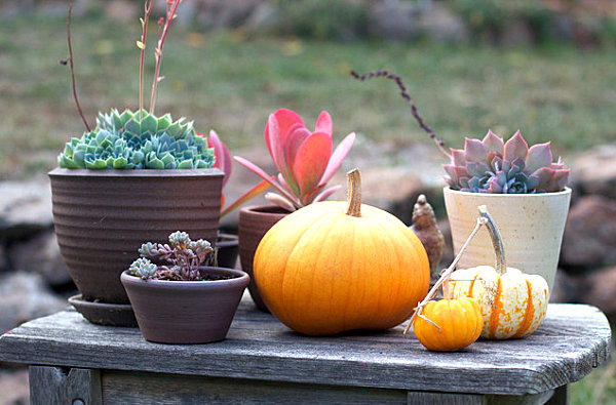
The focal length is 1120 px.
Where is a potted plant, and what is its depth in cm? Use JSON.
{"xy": [503, 194], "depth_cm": 135.0}
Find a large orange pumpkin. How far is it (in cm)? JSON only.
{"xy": [342, 267], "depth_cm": 125.5}
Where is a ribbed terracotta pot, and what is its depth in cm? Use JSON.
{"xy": [127, 219], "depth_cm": 130.0}
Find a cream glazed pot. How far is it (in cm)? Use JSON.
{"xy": [514, 227], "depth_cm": 135.1}
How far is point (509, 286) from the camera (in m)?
1.269
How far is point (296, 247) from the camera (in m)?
1.270
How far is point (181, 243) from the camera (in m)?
1.258
